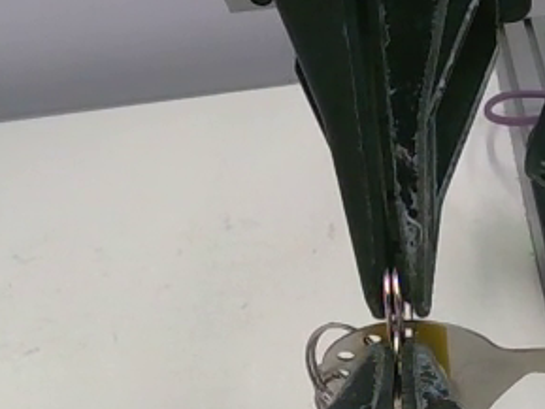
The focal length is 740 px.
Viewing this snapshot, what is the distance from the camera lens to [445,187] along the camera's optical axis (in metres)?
0.17

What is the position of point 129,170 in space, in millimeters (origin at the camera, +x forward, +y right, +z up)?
(750, -134, 31)

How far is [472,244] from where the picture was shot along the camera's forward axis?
1.954ft

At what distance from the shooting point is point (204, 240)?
2.189ft

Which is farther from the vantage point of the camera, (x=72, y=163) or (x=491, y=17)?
(x=72, y=163)

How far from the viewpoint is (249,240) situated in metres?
0.66

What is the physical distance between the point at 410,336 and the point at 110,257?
55.9cm

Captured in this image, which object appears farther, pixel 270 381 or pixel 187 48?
pixel 187 48

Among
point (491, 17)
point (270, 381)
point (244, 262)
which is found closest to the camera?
point (491, 17)

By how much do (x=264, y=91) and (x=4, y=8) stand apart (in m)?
0.27

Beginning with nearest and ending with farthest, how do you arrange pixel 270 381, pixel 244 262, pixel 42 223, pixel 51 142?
1. pixel 270 381
2. pixel 244 262
3. pixel 42 223
4. pixel 51 142

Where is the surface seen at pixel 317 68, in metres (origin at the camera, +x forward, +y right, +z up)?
(0.140, 0.009, 0.025)

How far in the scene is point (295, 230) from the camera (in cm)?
65.0

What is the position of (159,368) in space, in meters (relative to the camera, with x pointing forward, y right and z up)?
(0.589, -0.087, -0.128)

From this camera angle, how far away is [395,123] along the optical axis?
0.453 feet

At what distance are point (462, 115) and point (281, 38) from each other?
64.6 cm

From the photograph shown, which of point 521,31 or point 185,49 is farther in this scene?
point 185,49

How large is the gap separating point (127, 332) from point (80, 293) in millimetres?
66

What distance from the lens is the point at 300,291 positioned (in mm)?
605

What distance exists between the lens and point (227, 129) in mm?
758

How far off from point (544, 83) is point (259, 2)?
578 millimetres

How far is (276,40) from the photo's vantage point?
0.80m
